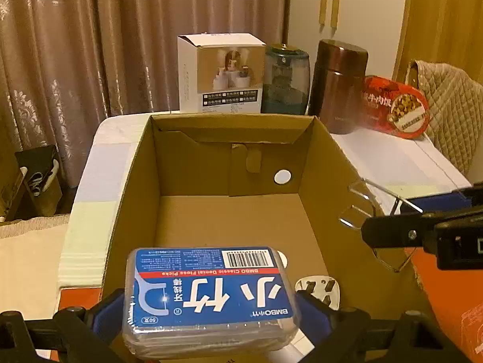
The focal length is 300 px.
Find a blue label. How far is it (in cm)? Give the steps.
Position in the image: (199, 285)
Endpoints: (134, 288), (283, 285)
Apparent size = sqrt((283 - 134)^2 + (288 - 285)^2) = 149 px
Real size ≈ 7.2 cm
Depth = focal length * real size / apparent size = 300 * 7.2 / 149 = 14.5 cm
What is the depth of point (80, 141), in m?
1.498
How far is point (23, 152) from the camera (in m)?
1.376
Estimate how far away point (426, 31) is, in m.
0.525
